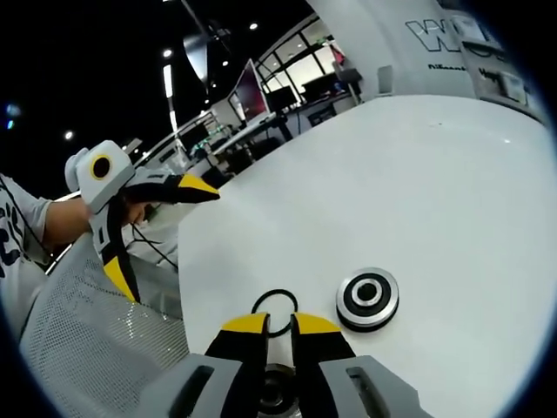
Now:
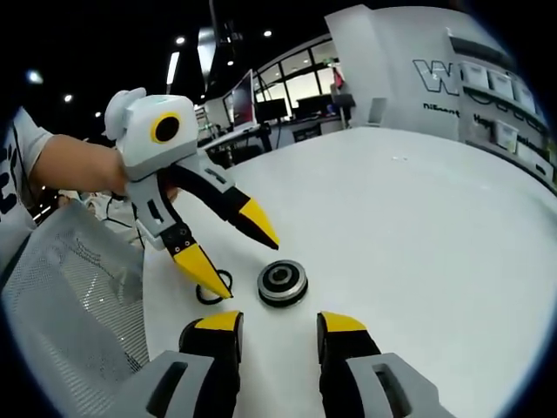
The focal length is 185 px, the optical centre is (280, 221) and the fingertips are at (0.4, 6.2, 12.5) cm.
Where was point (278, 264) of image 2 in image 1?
[361, 276]
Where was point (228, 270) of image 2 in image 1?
[289, 289]
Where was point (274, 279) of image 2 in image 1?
[360, 299]
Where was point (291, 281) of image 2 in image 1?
[382, 298]
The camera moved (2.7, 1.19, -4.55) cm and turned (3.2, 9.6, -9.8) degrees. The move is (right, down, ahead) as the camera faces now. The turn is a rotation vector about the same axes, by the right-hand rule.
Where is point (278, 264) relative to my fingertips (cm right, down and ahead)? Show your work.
Match in image 1: (361, 276)
Lens distortion: too large to triangulate
Estimated depth ≈ 16.2 cm
Right of the camera = (x − centre x) × depth ÷ focal length = (278 − 280) × 16.2 ÷ 185 = -0.2 cm
Down from the camera = (y − centre y) × depth ÷ focal length = (264 − 221) × 16.2 ÷ 185 = 3.8 cm
From the fingertips = (right, down, depth) − fingertips = (-0.2, 3.8, 16.2) − (0.4, 6.2, 12.5) = (-0.6, -2.4, 3.7) cm
Between the fingers? no
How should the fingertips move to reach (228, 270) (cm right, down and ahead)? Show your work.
Match in image 1: (289, 289)
Lens distortion: small
With the camera's turn undone = (289, 289) rotated by (-3.2, -9.6, 9.8) degrees = (245, 300)
Parallax in y = 300 − 270 = 30 px
Pixels from centre = 300 − 221 = 79 px
Depth = (focal length × move down − pixels from centre × move ahead) ÷ parallax = (185 × 1.19 − 79 × (-4.55)) ÷ 30 = (220.15 − (-359.45)) ÷ 30 = 579.6 ÷ 30 = 19.3 cm
Right of the camera ≈ -5.7 cm
Down from the camera ≈ 5.4 cm
From the fingertips = (right, down, depth) − fingertips = (-5.7, 5.4, 19.3) − (0.4, 6.2, 12.5) = (-6.1, -0.8, 6.8) cm
Between the fingers? no
